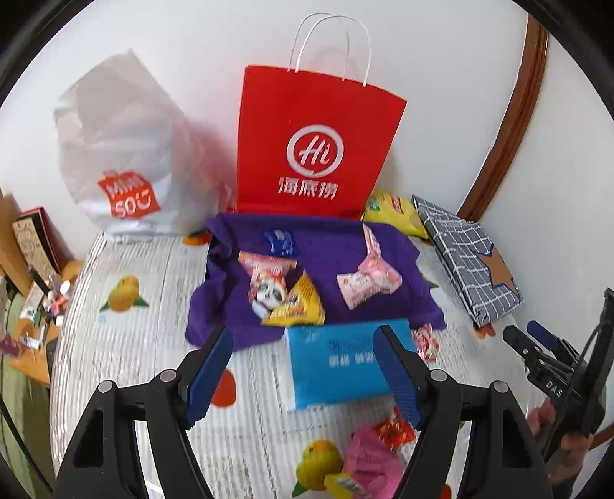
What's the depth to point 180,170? 271 millimetres
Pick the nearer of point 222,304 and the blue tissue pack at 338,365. The blue tissue pack at 338,365
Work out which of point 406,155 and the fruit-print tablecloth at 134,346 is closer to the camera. The fruit-print tablecloth at 134,346
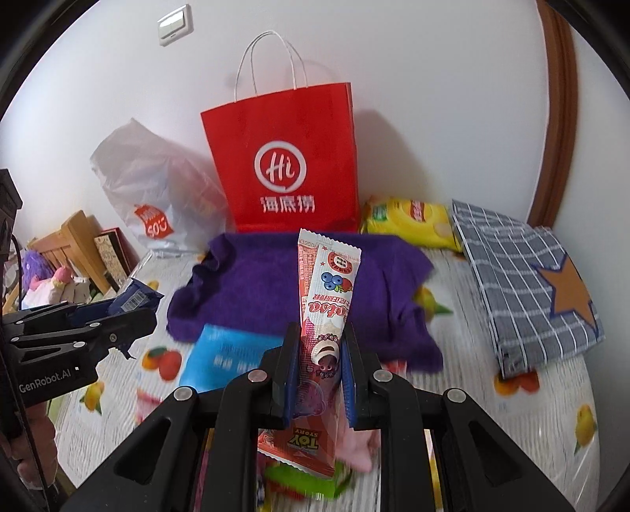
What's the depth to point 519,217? 444 millimetres
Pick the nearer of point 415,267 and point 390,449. Point 390,449
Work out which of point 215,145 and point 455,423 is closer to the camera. Point 455,423
